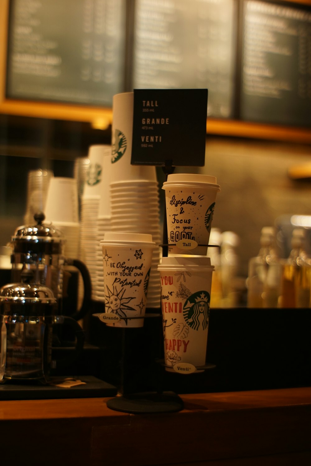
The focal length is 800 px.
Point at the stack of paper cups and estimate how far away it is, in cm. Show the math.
Pixel: (95, 209)
Opposite edges: (92, 297), (100, 145)
Apparent span = √((100 - 92)² + (297 - 145)²) = 152 px
Actual span ≈ 32.0 cm
Depth = focal length × actual span / apparent span = 800 × 32.0 / 152 = 168.4 cm
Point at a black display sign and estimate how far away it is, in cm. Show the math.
Pixel: (169, 127)
Opposite edges: (156, 164), (182, 89)
Apparent span = √((182 - 156)² + (164 - 89)²) = 79 px
Actual span ≈ 13.7 cm
Depth = focal length × actual span / apparent span = 800 × 13.7 / 79 = 138.7 cm
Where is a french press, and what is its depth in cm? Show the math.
Pixel: (47, 261)
Opposite edges: (19, 227), (86, 312)
Apparent span = √((86 - 19)² + (312 - 227)²) = 108 px
Actual span ≈ 20.7 cm
Depth = focal length × actual span / apparent span = 800 × 20.7 / 108 = 153.3 cm
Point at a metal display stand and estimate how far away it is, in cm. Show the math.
Pixel: (144, 397)
Opposite edges: (102, 313), (152, 412)
Apparent span = √((152 - 102)² + (412 - 313)²) = 111 px
Actual span ≈ 18.2 cm
Depth = focal length × actual span / apparent span = 800 × 18.2 / 111 = 131.2 cm
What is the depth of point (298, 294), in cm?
171.6
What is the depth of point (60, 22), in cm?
244.1
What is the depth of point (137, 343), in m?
1.399
